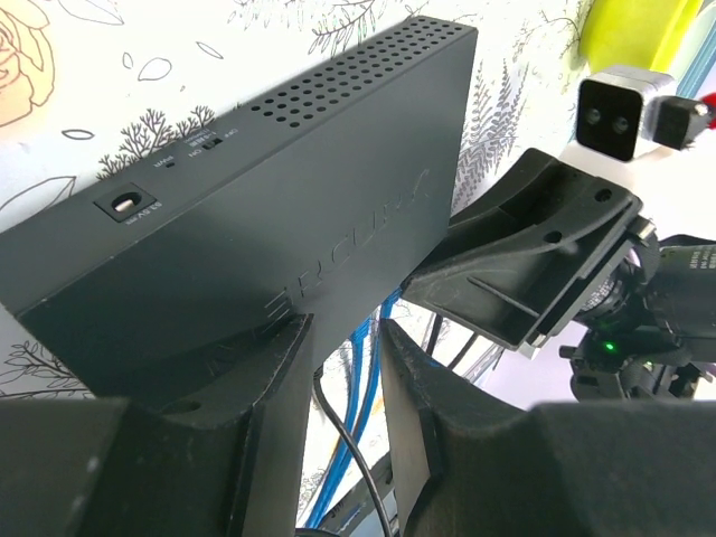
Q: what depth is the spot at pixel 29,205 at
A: approx. 9.0 centimeters
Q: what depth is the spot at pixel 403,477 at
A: approx. 8.1 centimeters
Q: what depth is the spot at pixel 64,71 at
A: approx. 8.4 centimeters
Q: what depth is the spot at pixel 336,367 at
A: approx. 25.4 centimeters
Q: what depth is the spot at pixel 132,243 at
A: approx. 8.5 centimeters
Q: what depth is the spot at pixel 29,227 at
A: approx. 8.9 centimeters
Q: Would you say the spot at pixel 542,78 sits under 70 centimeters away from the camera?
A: yes
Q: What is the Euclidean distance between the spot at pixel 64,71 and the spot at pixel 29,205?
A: approx. 2.8 centimeters
